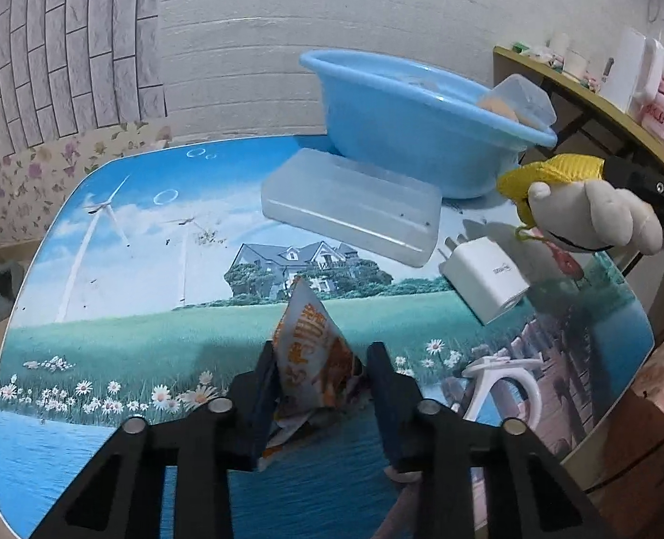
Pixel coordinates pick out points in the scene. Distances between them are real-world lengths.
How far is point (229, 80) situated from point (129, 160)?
0.48 metres

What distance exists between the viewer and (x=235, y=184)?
0.22 m

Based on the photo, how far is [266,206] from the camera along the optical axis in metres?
0.19

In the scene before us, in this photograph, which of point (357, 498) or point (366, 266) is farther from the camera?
point (366, 266)

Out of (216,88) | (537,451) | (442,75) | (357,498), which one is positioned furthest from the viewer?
(216,88)

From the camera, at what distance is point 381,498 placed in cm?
9.1

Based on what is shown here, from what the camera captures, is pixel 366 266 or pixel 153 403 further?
pixel 366 266

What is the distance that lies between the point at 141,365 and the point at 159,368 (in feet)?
0.04

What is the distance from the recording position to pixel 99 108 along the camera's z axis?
1.650 ft

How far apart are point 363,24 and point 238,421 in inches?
31.01

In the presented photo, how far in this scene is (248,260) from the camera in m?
0.17

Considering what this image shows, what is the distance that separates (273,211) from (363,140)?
0.304 feet

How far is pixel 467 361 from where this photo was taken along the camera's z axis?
0.458 ft

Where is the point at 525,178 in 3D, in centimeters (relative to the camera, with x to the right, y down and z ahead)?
(12.1, -5.7, 14.9)

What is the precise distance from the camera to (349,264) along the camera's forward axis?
6.94 inches

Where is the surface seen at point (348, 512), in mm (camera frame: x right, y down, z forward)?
(7, 96, 86)

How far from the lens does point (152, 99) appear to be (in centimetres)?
54.9

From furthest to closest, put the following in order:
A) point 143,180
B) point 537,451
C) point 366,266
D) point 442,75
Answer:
point 442,75 → point 143,180 → point 366,266 → point 537,451

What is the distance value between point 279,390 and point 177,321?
0.243ft

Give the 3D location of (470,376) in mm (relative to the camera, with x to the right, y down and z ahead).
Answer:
(72, 54, 133)

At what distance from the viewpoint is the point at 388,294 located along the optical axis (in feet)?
0.54

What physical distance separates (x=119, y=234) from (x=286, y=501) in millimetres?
199
